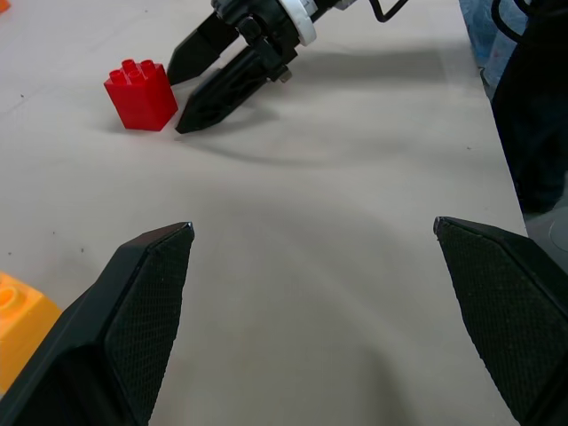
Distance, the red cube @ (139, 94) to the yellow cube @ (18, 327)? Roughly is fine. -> approximately 17cm
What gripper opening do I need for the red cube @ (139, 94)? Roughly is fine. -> approximately 4cm
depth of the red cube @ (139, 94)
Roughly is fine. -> approximately 24cm
